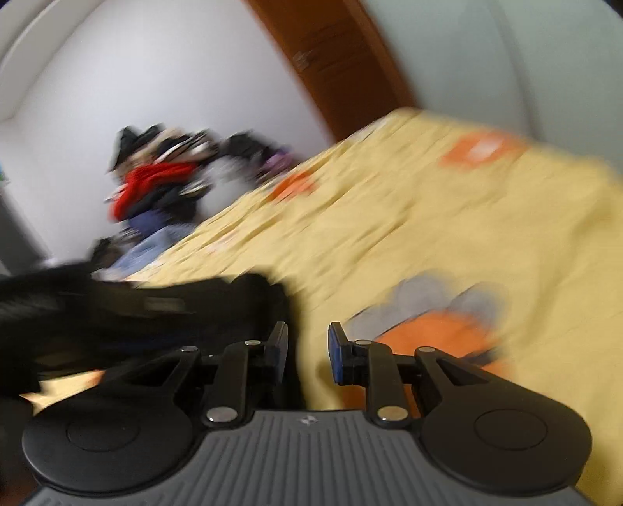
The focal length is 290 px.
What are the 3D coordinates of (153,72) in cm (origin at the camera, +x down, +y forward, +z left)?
(-161.6, 179.4, 131.3)

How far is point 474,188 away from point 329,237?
0.150m

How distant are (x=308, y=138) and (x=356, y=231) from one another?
7.261 ft

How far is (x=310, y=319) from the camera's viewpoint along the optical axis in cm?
21.6

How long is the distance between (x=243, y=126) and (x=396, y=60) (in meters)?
1.490

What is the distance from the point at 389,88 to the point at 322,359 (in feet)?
8.189

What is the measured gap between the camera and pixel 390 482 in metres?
0.037

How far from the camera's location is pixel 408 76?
101.8 centimetres

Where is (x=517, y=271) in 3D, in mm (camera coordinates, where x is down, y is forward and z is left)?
(5, 138, -123)

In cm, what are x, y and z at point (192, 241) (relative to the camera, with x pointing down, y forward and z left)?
(-4.7, 58.0, 24.7)

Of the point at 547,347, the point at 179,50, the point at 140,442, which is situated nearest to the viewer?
the point at 140,442

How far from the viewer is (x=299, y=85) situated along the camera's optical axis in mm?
2024

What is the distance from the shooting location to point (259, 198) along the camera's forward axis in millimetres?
540

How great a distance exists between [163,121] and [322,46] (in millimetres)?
1458

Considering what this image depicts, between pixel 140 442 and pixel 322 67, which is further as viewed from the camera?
pixel 322 67

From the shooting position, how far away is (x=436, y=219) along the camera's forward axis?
8.61 inches

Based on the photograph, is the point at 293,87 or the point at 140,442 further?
the point at 293,87

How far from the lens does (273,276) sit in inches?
11.56

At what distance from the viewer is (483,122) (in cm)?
65.9

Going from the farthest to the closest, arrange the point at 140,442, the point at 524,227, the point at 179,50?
the point at 179,50
the point at 524,227
the point at 140,442

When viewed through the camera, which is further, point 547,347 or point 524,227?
point 524,227

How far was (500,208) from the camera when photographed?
18.6 centimetres

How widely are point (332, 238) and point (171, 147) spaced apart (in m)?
2.000
